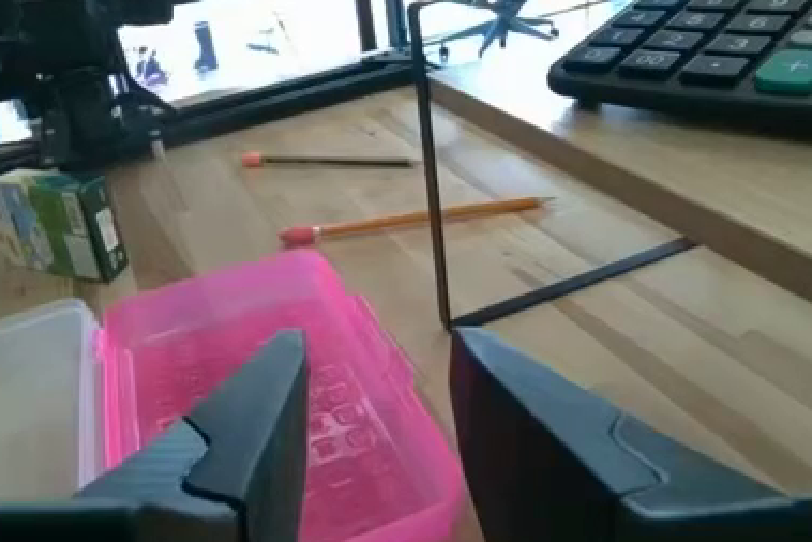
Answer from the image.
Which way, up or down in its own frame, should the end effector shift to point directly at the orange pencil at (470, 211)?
down
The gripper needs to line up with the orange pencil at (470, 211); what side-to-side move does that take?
right by 0.094 metres
